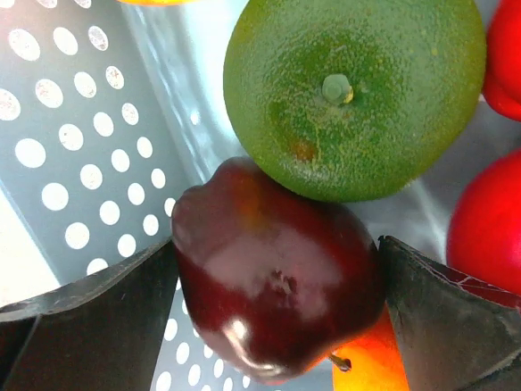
Fingertips to the green fruit at (353,85), what's the distance? No need to be exact. 0.08 m
In a straight line, how far is the dark maroon fruit at (277,290) from the fingertips? No need to be exact. 0.05 m
